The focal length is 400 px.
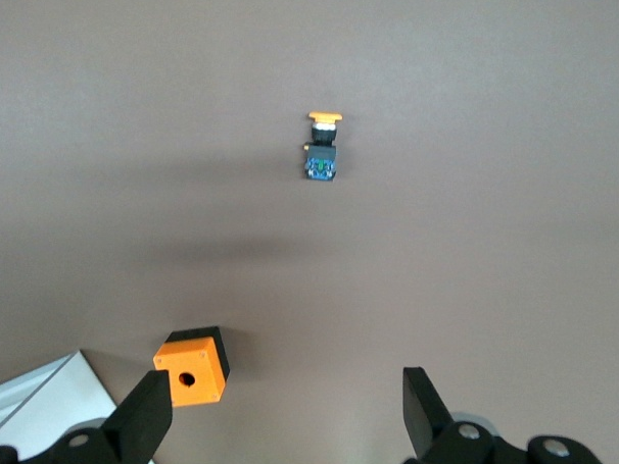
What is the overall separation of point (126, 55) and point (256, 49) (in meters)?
0.15

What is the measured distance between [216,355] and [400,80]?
420mm

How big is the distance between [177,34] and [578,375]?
0.70 metres

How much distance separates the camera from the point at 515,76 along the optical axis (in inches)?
17.84

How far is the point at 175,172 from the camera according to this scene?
0.50 m

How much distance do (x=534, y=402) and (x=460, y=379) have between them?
120 millimetres

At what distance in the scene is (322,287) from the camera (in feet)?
1.75

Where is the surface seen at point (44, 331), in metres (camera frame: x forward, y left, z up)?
(0.567, 0.381, -0.144)

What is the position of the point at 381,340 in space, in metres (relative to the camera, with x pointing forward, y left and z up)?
(0.553, -0.101, -0.152)

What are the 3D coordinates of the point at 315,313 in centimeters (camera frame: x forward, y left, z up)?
(54.5, -0.8, -11.3)

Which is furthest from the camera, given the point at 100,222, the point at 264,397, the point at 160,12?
the point at 264,397

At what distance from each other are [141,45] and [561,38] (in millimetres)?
481

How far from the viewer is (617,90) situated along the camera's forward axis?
45.3 centimetres

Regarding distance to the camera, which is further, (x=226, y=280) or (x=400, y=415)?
(x=400, y=415)

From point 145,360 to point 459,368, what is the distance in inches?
17.84

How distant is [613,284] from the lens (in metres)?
0.52

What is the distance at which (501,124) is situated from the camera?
468 millimetres

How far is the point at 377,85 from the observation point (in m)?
0.46

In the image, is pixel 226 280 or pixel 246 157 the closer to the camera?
pixel 246 157

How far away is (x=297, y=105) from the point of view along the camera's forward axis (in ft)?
1.55

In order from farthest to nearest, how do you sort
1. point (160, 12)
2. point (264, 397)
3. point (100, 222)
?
point (264, 397)
point (100, 222)
point (160, 12)

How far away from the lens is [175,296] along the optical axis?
54.5 cm
